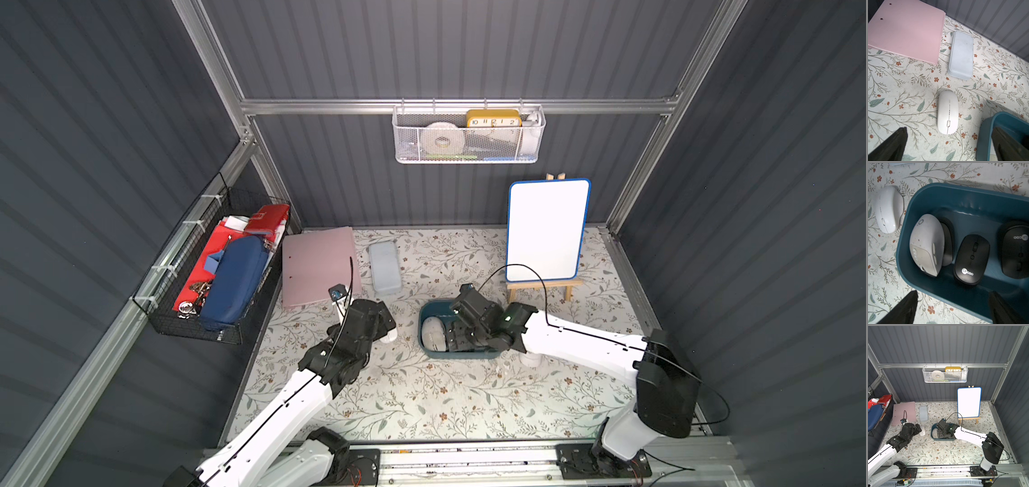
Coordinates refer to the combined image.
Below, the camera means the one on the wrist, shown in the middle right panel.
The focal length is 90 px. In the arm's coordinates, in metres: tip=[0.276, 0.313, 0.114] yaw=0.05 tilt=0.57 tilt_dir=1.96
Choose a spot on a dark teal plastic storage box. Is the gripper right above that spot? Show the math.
Dark teal plastic storage box: at (968, 190)
Going straight down, the gripper lands at: (962, 276)
Offset right in the image ≈ 0.013 m
Offset up in the image ≈ 0.125 m
Image right, in the arm's axes = (cos(yaw), sin(yaw)) = (cos(0.05), sin(0.05)) = (0.999, 0.050)
Image up, in the arm's axes = (-sin(yaw), cos(yaw)) = (-0.050, 0.999)
Move = offset right × image right + offset up × image up = 0.013 × (0.999, 0.050) + 0.125 × (-0.050, 0.999) = (0.007, 0.126) m
New position = tip + move = (0.276, 0.313) + (0.007, 0.126) = (0.283, 0.439) m
Distance to move = √(0.007² + 0.126²) = 0.126 m
Lined up (within 0.02 m)? 0.126 ≥ 0.02, so no
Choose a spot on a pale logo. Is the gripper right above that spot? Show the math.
Pale logo: at (964, 271)
Going straight down, the gripper lands at: (962, 276)
Offset right in the image ≈ 0.003 m
Offset up in the image ≈ 0.009 m
Image right, in the arm's axes = (cos(yaw), sin(yaw)) = (cos(0.05), sin(0.05)) = (0.999, 0.050)
Image up, in the arm's axes = (-sin(yaw), cos(yaw)) = (-0.050, 0.999)
Move = offset right × image right + offset up × image up = 0.003 × (0.999, 0.050) + 0.009 × (-0.050, 0.999) = (0.003, 0.009) m
New position = tip + move = (0.276, 0.313) + (0.003, 0.009) = (0.279, 0.322) m
Distance to move = √(0.003² + 0.009²) = 0.009 m
Lined up (within 0.02 m)? 0.009 < 0.02, so yes
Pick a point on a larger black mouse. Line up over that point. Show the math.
Larger black mouse: at (1018, 249)
Going straight down, the gripper lands at: (962, 276)
Offset right in the image ≈ 0.090 m
Offset up in the image ≈ 0.046 m
Image right, in the arm's axes = (cos(yaw), sin(yaw)) = (cos(0.05), sin(0.05)) = (0.999, 0.050)
Image up, in the arm's axes = (-sin(yaw), cos(yaw)) = (-0.050, 0.999)
Move = offset right × image right + offset up × image up = 0.090 × (0.999, 0.050) + 0.046 × (-0.050, 0.999) = (0.088, 0.050) m
New position = tip + move = (0.276, 0.313) + (0.088, 0.050) = (0.364, 0.363) m
Distance to move = √(0.088² + 0.050²) = 0.101 m
Lined up before moving (within 0.02 m)? 0.101 ≥ 0.02, so no
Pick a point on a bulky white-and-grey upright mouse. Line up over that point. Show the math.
Bulky white-and-grey upright mouse: at (926, 245)
Going straight down, the gripper lands at: (962, 276)
Offset right in the image ≈ -0.050 m
Offset up in the image ≈ 0.051 m
Image right, in the arm's axes = (cos(yaw), sin(yaw)) = (cos(0.05), sin(0.05)) = (0.999, 0.050)
Image up, in the arm's axes = (-sin(yaw), cos(yaw)) = (-0.050, 0.999)
Move = offset right × image right + offset up × image up = -0.050 × (0.999, 0.050) + 0.051 × (-0.050, 0.999) = (-0.053, 0.048) m
New position = tip + move = (0.276, 0.313) + (-0.053, 0.048) = (0.223, 0.361) m
Distance to move = √((-0.053)² + 0.048²) = 0.072 m
Lined up before moving (within 0.02 m)? 0.072 ≥ 0.02, so no
